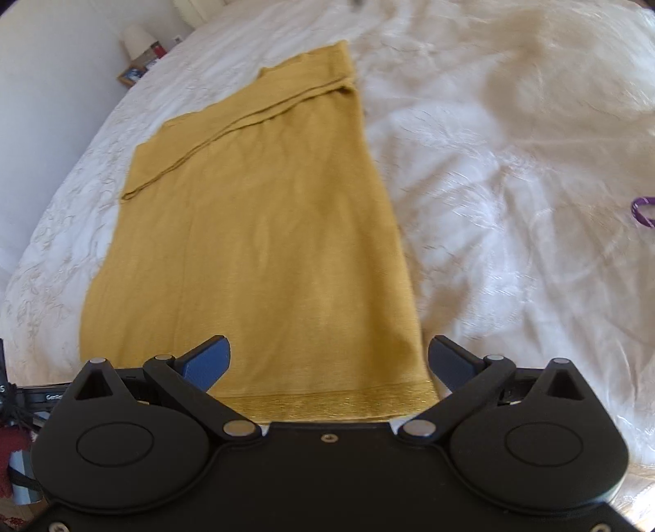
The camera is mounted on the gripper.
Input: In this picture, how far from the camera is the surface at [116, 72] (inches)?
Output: Around 52.1in.
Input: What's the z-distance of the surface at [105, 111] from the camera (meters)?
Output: Maybe 1.311m.
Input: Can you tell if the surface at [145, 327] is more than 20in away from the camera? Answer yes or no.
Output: No.
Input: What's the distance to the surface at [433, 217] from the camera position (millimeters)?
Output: About 189mm.
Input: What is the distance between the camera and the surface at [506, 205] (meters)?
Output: The surface at [506, 205] sits about 0.176m away.
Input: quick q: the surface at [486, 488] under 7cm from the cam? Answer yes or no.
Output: Yes.
